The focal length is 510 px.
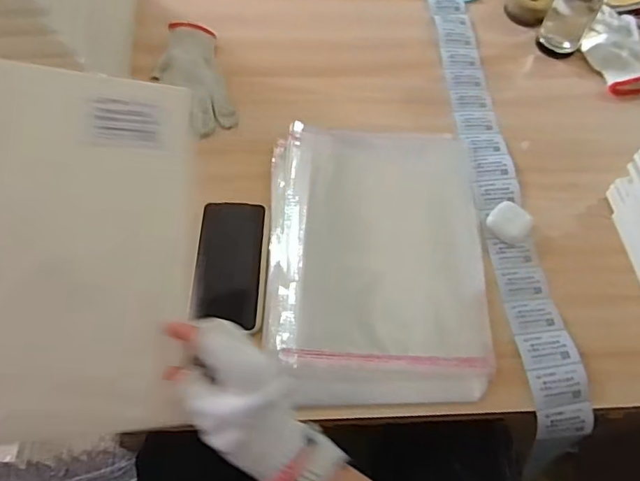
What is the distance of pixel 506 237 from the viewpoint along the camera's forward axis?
61.4 cm

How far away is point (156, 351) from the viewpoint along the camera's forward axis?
378 mm

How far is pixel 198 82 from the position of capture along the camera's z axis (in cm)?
70.6

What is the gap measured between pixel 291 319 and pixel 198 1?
543 millimetres

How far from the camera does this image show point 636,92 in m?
0.709

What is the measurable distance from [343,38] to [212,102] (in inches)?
9.63

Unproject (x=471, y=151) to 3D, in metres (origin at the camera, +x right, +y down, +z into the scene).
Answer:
(0.197, -0.116, 0.670)

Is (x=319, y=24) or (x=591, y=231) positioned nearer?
(x=591, y=231)

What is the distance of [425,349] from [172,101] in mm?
351

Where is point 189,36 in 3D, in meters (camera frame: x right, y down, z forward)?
(-0.183, -0.287, 0.722)

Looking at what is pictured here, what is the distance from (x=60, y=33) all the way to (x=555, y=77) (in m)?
0.652

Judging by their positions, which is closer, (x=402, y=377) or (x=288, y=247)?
(x=402, y=377)

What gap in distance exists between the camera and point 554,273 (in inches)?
24.34

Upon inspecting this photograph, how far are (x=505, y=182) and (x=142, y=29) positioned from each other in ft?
1.826

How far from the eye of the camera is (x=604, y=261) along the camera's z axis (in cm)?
60.7

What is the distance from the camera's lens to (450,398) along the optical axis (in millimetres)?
538

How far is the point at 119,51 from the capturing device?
0.697m

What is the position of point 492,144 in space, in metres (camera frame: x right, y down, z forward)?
(0.230, -0.128, 0.681)

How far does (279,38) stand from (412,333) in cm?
50.3

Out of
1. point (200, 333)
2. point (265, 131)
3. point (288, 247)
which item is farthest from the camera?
point (265, 131)

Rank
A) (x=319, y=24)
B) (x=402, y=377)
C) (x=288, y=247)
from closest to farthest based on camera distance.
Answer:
(x=402, y=377) → (x=288, y=247) → (x=319, y=24)

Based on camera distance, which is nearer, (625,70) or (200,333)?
(200,333)

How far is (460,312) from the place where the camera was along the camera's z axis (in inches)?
22.49
